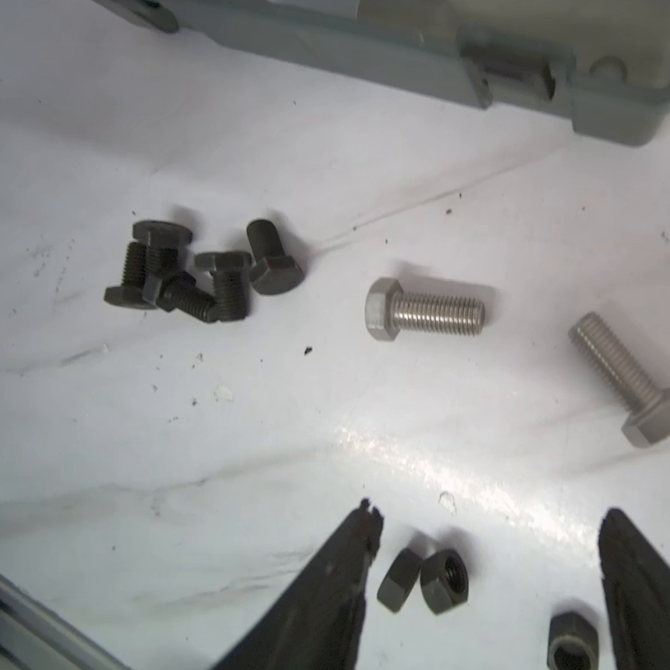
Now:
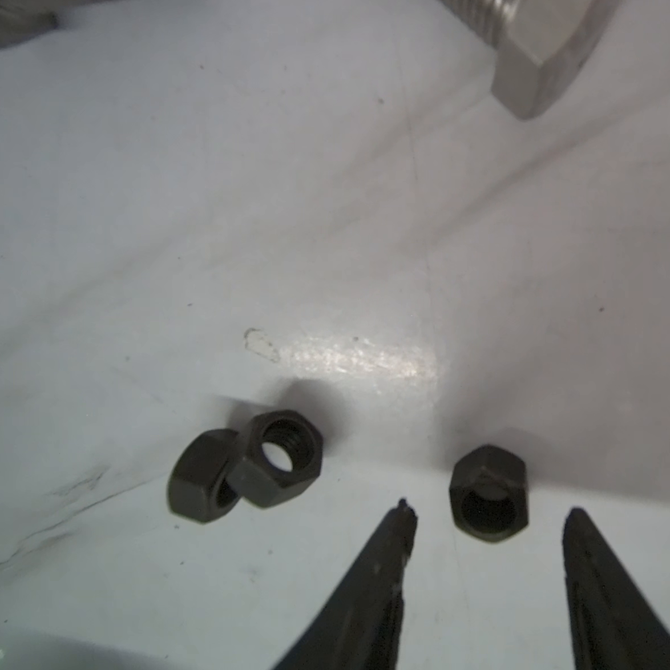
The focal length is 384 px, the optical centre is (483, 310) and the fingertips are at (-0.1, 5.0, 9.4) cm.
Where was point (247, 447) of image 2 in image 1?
[439, 572]
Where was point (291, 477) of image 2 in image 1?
[456, 599]
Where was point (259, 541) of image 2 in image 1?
[407, 635]
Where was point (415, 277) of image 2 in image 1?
[552, 492]
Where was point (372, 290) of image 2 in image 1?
[525, 492]
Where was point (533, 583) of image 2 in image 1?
out of view
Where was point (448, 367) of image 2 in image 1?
[560, 551]
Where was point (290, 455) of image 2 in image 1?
[448, 581]
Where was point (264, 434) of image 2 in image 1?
[445, 564]
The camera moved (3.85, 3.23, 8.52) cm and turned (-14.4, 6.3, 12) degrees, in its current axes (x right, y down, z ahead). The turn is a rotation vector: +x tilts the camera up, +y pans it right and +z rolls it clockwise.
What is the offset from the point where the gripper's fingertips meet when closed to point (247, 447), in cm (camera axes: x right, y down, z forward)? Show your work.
Match in image 1: (439, 572)
Lens distortion: small
Without the rotation = (439, 572) rotated by (14.4, -6.3, -12) degrees = (444, 458)
Shift in x = 444 - 247 = 197 px
Pixels from centre = 444 - 483 = -39 px
Depth = (focal length * move right - pixels from centre * move ahead) / shift = (384 * 3.85 - (-39) * 8.52) / 197 = (1478.4 - (-332.28)) / 197 = 1810.68 / 197 = 9.2 cm
Right of the camera ≈ -5.7 cm
Down from the camera ≈ 3.1 cm
From the fingertips = (right, down, depth) - fingertips = (-5.7, 3.1, 9.2) - (-0.1, 5.0, 9.4) = (-5.6, -1.9, -0.2) cm
If I closed now, would that point be between the fingertips? no
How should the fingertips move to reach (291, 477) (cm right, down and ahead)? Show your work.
Match in image 1: (456, 599)
Lens distortion: small
Without the rotation = (456, 599) rotated by (14.4, -6.3, -12) degrees = (464, 475)
Shift in x = 464 - 291 = 173 px
Pixels from centre = 464 - 483 = -19 px
Depth = (focal length * move right - pixels from centre * move ahead) / shift = (384 * 3.85 - (-19) * 8.52) / 173 = (1478.4 - (-161.88)) / 173 = 1640.28 / 173 = 9.5 cm
Right of the camera ≈ -4.7 cm
Down from the camera ≈ 3.9 cm
From the fingertips = (right, down, depth) - fingertips = (-4.7, 3.9, 9.5) - (-0.1, 5.0, 9.4) = (-4.6, -1.1, 0.1) cm
If I closed now, would that point be between the fingertips? maybe
